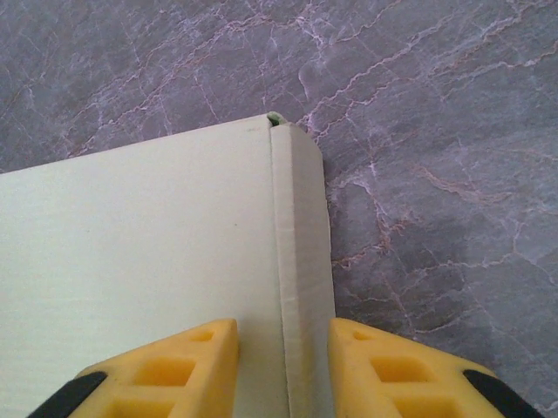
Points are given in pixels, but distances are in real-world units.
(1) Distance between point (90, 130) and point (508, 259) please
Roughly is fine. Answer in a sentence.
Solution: Measured in 3D, the distance from point (90, 130) to point (508, 259) is 198 mm.
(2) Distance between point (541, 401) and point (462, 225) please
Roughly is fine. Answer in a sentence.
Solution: Measured in 3D, the distance from point (541, 401) to point (462, 225) is 56 mm.
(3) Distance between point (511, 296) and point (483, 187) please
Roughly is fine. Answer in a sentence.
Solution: Measured in 3D, the distance from point (511, 296) to point (483, 187) is 36 mm.
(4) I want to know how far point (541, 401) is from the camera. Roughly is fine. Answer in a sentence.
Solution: Relative to the camera, point (541, 401) sits at a depth of 101 mm.
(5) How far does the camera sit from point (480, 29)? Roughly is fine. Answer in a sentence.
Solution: From the viewpoint of this photo, point (480, 29) is 118 mm away.
